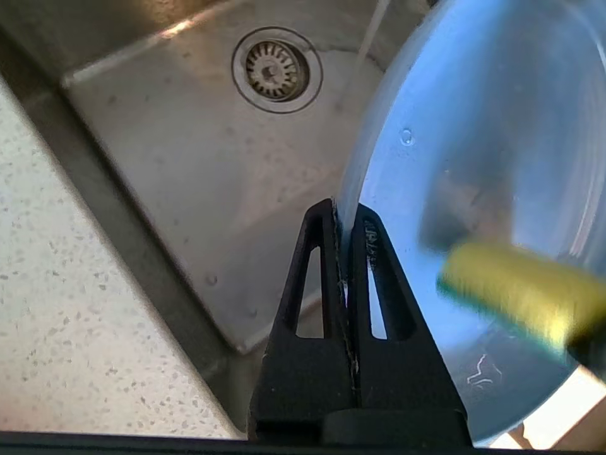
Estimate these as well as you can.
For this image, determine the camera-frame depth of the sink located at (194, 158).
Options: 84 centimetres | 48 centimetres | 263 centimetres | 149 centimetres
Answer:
48 centimetres
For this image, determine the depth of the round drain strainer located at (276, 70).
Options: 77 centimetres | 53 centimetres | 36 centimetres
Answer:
53 centimetres
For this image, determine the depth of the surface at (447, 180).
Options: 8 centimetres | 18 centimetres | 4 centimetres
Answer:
18 centimetres
